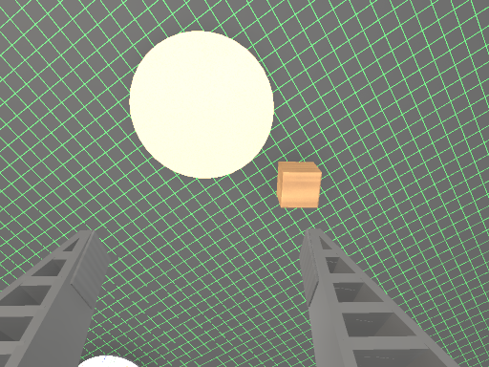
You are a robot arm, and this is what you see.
Query: Relative to the hand, does the coaster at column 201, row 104 fall on the left or right? Answer in a sentence.
Result: Horizontally, the coaster is offset from the gripper to the left.
Query: Compute the distance between the fingertips and the block. (in cm) Tell me briefly.
Result: Straight-line range from the fingertips to the block: 11.7 cm.
Query: Say how far the tool tip is from the spot at column 189, row 39. (in cm) Reply in plain English.
Result: Straight-line range from the fingertips to the spot at column 189, row 39: 14.8 cm.
Query: how much further forward from the fingertips to the spot at column 140, row 178
(in cm) Answer in a sentence.
Result: Moving straight along its axis, the tool tip reaches the level of the spot at column 140, row 178 after 11.0 cm.
